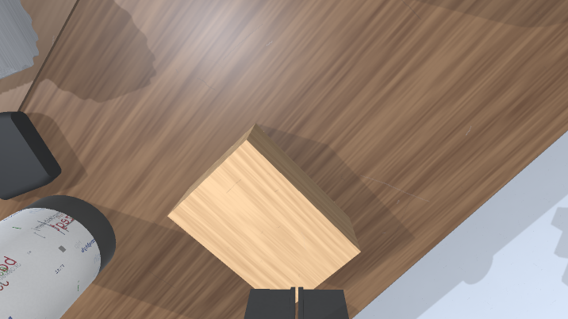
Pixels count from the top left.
The side-to-side move that centers the gripper on the surface at x=216, y=247 is 3.4 cm to the left.
The plug seen at x=7, y=157 sits 14.5 cm from the gripper's fingertips.
The horizontal offset in the image from the tool tip to the block seen at x=266, y=217 is 1.2 cm to the left.
From the fingertips, the distance to the surface at x=239, y=307 comes to 11.5 cm.
The approach-axis offset between the TCP and the block seen at x=266, y=217 is 5.2 cm.
To be level with the surface at x=216, y=247, the gripper must still advance 5.2 cm.
